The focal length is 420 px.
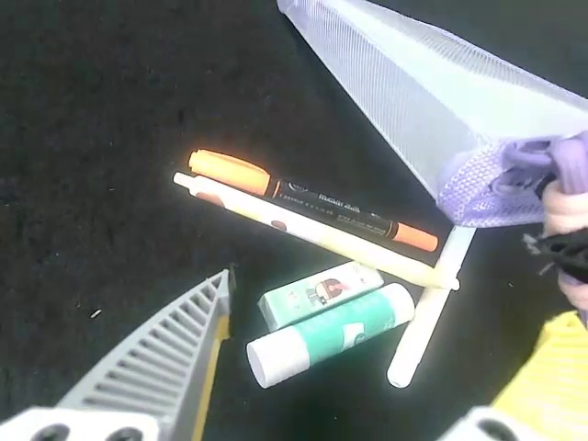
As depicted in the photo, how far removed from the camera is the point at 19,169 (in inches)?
7.99

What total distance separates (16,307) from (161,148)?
4.01 inches

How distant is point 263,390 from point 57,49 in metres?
0.216

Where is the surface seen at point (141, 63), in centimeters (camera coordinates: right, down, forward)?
(-8.4, -8.9, 24.7)

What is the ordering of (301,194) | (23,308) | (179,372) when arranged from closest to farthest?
(179,372) → (23,308) → (301,194)

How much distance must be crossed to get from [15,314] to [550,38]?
1.438 feet

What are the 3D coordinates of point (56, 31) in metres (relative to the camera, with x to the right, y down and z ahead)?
(-0.131, -0.105, 0.242)

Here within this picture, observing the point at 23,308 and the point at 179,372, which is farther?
the point at 23,308

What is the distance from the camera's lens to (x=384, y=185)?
25.3 centimetres

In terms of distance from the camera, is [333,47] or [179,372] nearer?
[179,372]

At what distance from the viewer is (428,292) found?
0.709ft

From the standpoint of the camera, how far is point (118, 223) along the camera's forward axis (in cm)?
20.4

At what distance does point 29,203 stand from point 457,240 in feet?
0.734

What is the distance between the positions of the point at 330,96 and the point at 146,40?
0.390 ft

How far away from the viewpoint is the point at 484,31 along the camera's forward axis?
0.342 meters

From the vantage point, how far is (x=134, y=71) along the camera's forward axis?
24.4 cm

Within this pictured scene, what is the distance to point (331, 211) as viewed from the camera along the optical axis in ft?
0.755

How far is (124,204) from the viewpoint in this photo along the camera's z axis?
0.685 ft

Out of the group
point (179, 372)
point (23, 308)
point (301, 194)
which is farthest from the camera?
point (301, 194)

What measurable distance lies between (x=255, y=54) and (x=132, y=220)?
0.138m

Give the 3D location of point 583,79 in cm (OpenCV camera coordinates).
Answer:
(25.0, -11.2, 34.6)

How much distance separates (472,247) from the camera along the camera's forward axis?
9.76 inches
